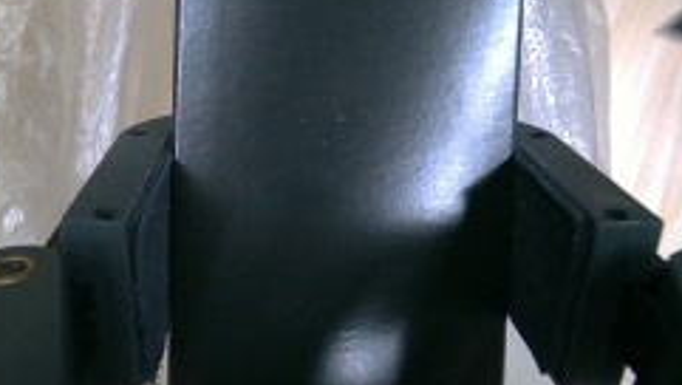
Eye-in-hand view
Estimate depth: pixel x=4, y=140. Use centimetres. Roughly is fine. 18 cm
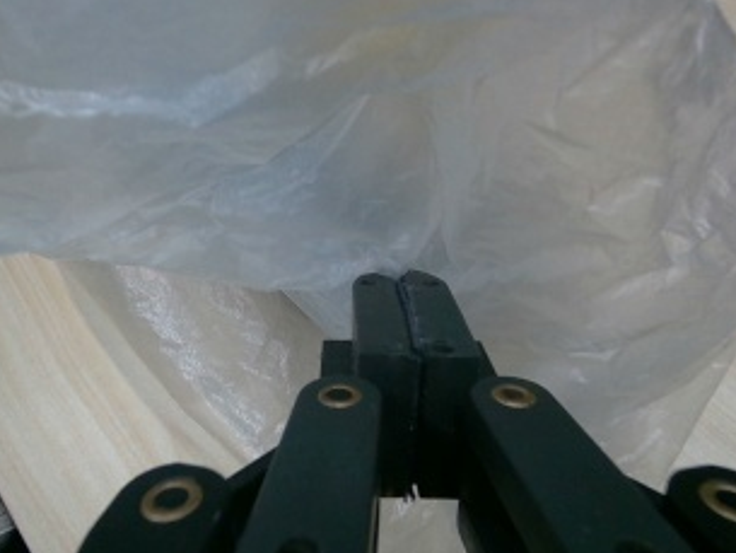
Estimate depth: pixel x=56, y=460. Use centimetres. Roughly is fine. 20 cm
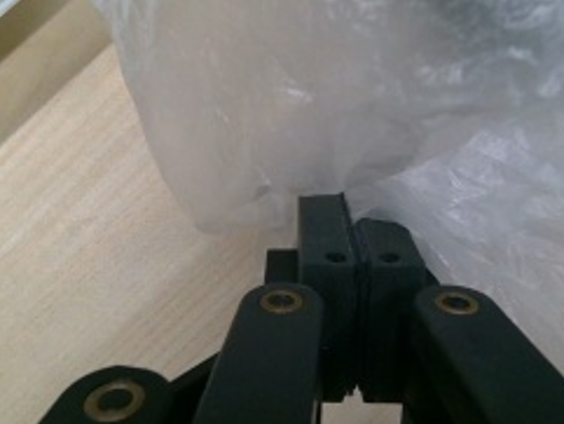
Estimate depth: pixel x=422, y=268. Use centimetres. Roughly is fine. 8 cm
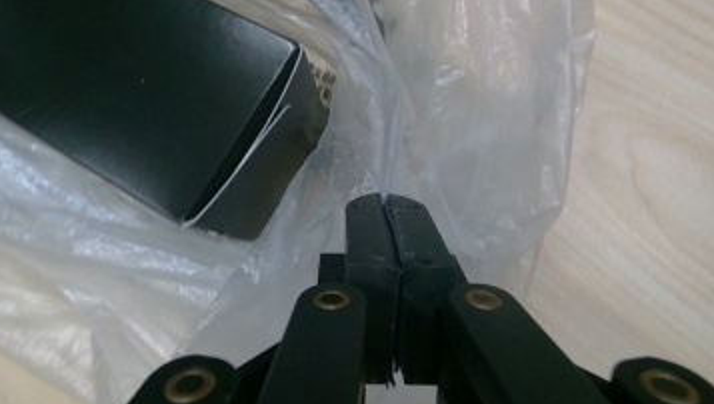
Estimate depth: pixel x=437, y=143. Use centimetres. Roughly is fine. 13 cm
